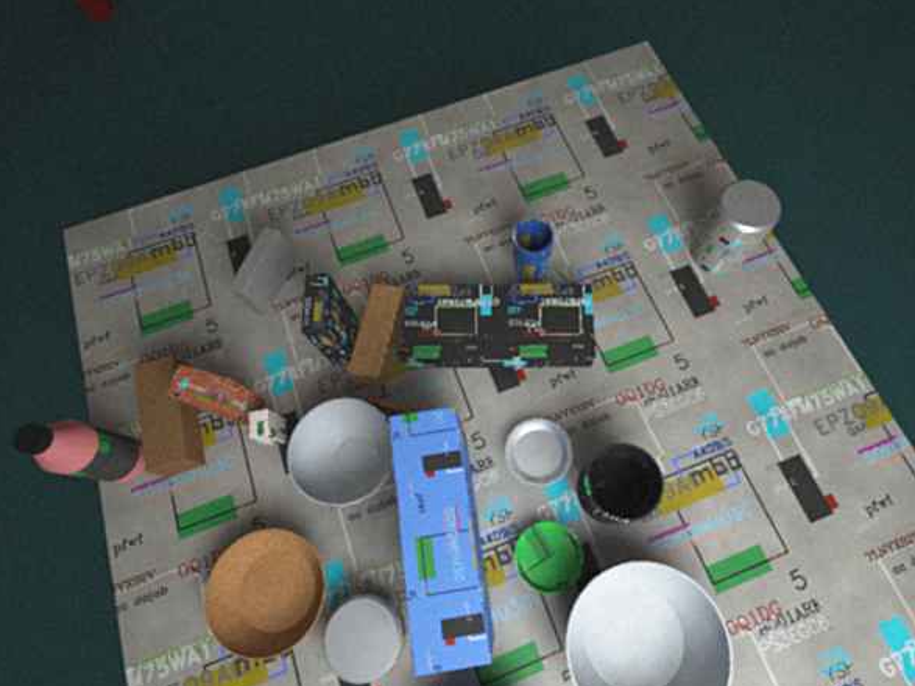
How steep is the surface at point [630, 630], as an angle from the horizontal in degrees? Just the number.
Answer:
0
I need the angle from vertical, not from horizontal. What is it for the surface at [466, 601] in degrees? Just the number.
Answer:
90
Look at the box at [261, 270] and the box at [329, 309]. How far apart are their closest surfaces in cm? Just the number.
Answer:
9
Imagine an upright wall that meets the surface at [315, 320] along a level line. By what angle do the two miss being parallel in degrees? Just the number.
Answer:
90
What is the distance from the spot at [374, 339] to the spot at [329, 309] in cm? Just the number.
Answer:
8
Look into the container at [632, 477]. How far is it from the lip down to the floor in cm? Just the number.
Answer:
8
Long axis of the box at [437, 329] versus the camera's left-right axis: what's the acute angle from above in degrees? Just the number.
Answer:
1
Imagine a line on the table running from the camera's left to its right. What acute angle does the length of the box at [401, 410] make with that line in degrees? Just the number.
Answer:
18
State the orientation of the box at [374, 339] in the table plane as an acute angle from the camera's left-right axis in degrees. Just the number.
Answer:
78
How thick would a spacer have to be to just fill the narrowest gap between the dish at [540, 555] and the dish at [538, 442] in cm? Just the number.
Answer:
4
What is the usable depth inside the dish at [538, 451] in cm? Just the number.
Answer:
1
